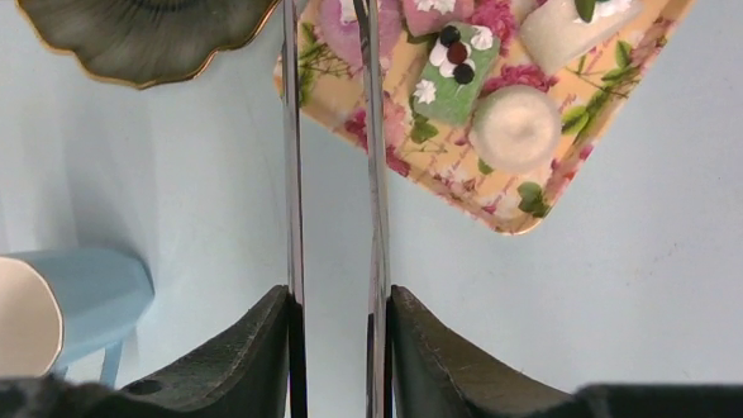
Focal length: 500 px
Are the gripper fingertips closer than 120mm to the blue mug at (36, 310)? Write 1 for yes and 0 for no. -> 0
